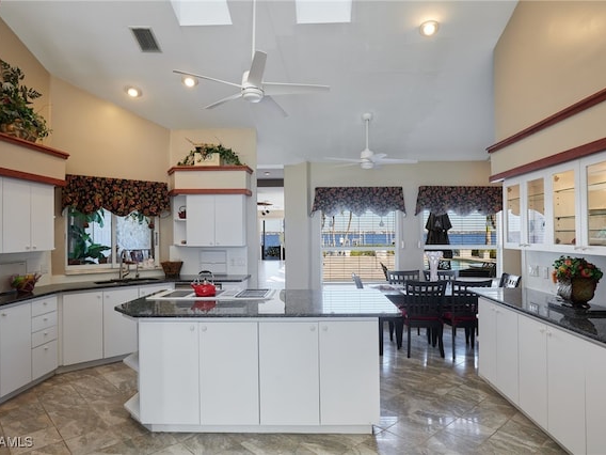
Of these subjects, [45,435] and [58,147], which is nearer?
[45,435]

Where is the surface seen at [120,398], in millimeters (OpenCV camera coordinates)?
(-1692, 1583, 3218)

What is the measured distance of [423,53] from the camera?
12.3 ft

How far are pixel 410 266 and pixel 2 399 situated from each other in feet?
18.9

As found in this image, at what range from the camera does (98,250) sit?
15.1 feet

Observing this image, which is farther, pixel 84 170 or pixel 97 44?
pixel 84 170

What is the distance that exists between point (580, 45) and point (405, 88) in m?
1.94

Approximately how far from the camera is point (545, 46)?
294 cm

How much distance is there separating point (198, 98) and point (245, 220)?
1753 millimetres

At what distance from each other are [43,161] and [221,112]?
217cm

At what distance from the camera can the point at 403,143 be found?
5.71m

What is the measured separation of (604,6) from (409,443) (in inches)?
128

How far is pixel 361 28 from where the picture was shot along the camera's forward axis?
11.3 ft

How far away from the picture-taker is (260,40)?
11.7 feet

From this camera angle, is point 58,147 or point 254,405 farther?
point 58,147

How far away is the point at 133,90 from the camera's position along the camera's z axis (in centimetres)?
438

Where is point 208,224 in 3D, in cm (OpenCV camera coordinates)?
(-132, -4, 486)

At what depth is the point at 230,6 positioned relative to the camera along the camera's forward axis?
327cm

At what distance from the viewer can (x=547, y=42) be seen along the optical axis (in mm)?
2917

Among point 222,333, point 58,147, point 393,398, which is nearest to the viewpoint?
point 222,333

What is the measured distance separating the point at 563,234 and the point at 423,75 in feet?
7.70

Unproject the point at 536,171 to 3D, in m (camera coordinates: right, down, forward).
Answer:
(2.01, -0.48, 3.03)

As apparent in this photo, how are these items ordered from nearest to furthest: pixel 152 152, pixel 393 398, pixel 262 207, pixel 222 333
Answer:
pixel 222 333 < pixel 393 398 < pixel 152 152 < pixel 262 207
